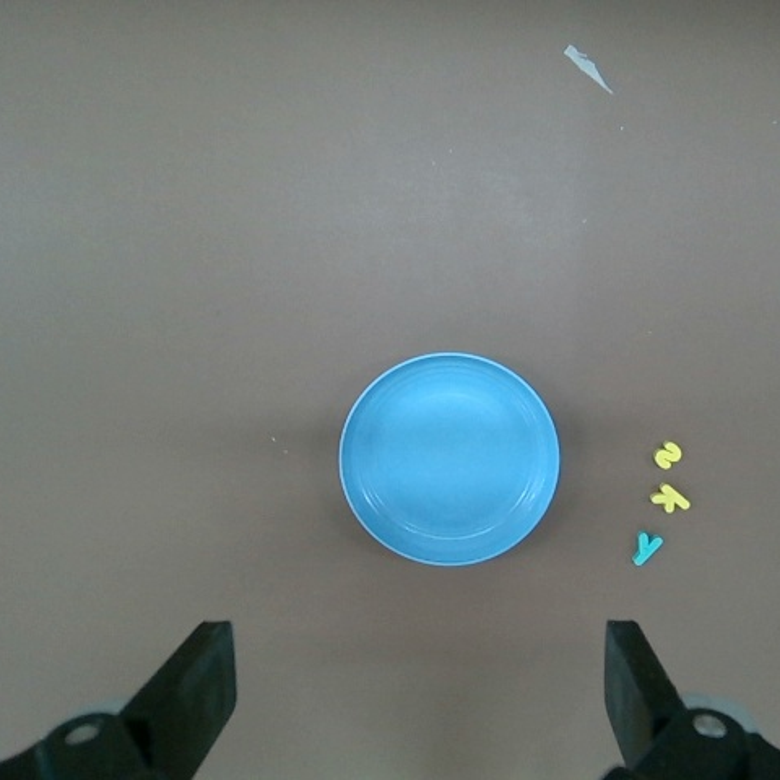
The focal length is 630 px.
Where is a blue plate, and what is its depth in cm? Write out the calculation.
Position in the image: (450, 459)
Endpoints: (340, 459), (558, 459)
Apparent size = 558 - 340 = 218 px
Real size ≈ 19.6 cm
Distance = focal length * real size / apparent size = 630 * 19.6 / 218 = 56.6 cm
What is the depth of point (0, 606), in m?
0.609
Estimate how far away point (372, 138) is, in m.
0.547
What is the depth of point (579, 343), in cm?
57.6
